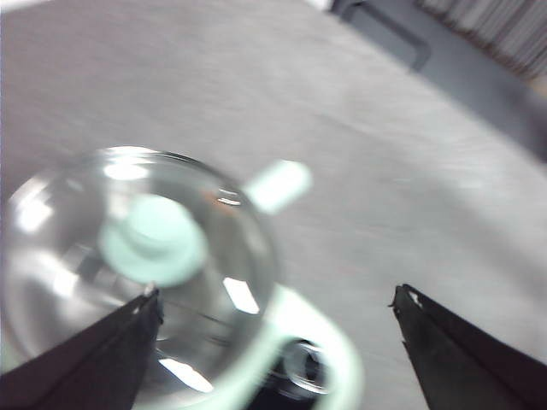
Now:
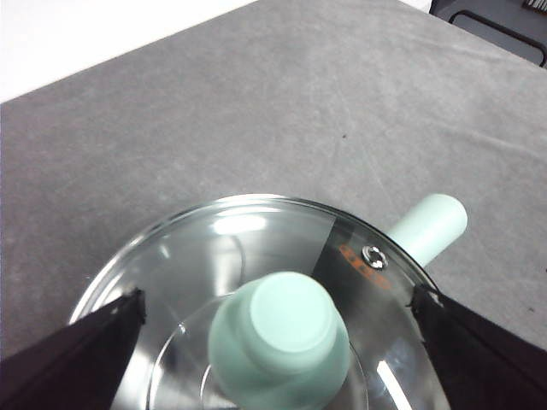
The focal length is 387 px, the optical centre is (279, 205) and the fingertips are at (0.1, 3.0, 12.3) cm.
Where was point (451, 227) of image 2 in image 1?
[300, 187]
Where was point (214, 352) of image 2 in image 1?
[109, 245]
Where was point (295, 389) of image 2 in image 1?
[161, 263]
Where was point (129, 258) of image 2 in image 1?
[42, 188]
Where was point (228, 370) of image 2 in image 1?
[116, 255]
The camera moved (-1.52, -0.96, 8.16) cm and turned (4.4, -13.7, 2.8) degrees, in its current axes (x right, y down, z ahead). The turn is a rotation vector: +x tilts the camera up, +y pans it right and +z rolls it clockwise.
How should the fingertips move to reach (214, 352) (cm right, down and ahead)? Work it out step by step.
In image 1: (109, 245)
Lens distortion: small
Corrected for the turn = (109, 245) rotated by (-4.4, 13.7, -2.8) degrees = (212, 277)
Parallax in y = 277 - 352 = -75 px
Pixels from centre = 277 - 205 = 72 px
Depth = (focal length × move down - pixels from centre × move ahead) / parallax = (387 × (-0.96) - 72 × 8.16) / (-75) = (-371.52 - 587.52) / (-75) = -959.04 / (-75) = 12.8 cm
Right of the camera = (x - centre x) × depth / focal length = (214 - 279) × 12.8 / 387 = -2.1 cm
Down from the camera = (y - centre y) × depth / focal length = (352 - 205) × 12.8 / 387 = 4.9 cm
Offset = (right, down, depth) - fingertips = (-2.1, 4.9, 12.8) - (0.1, 3.0, 12.3) = (-2.2, 1.9, 0.5) cm
Between the fingers? no
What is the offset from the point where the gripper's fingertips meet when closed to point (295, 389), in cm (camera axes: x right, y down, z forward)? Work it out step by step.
In image 1: (161, 263)
Lens distortion: small
Corrected for the turn = (161, 263) rotated by (-4.4, 13.7, -2.8) degrees = (260, 294)
Parallax in y = 294 - 389 = -95 px
Pixels from centre = 294 - 205 = 89 px
Depth = (focal length × move down - pixels from centre × move ahead) / parallax = (387 × (-0.96) - 89 × 8.16) / (-95) = (-371.52 - 726.24) / (-95) = -1097.76 / (-95) = 11.6 cm
Right of the camera = (x - centre x) × depth / focal length = (295 - 279) × 11.6 / 387 = 0.5 cm
Down from the camera = (y - centre y) × depth / focal length = (389 - 205) × 11.6 / 387 = 5.5 cm
Offset = (right, down, depth) - fingertips = (0.5, 5.5, 11.6) - (0.1, 3.0, 12.3) = (0.4, 2.5, -0.7) cm
Between the fingers? no
